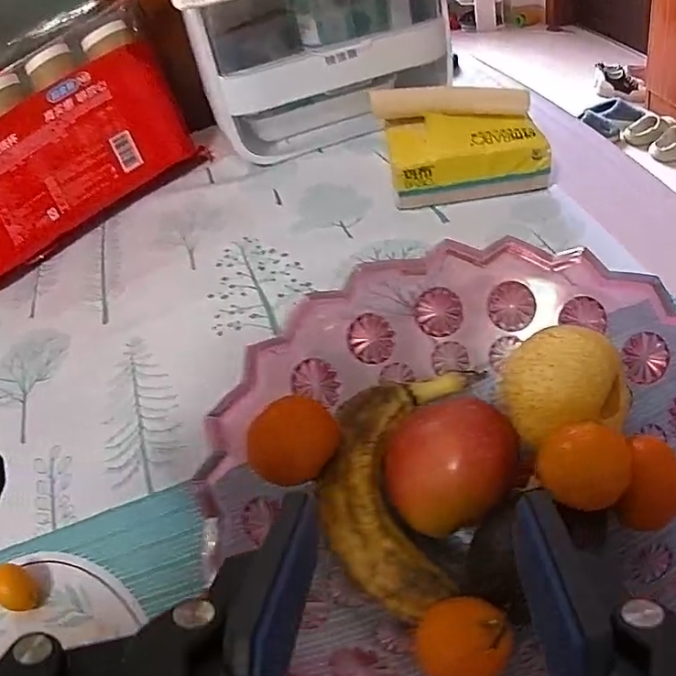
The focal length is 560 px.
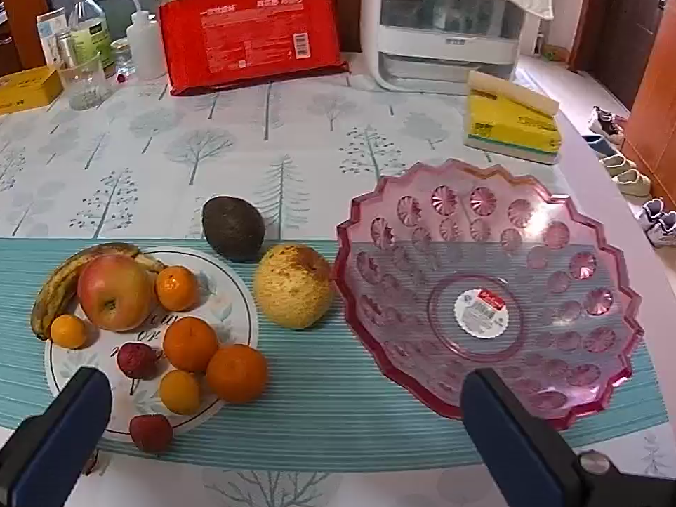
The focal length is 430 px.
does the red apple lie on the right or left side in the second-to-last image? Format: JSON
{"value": "right"}

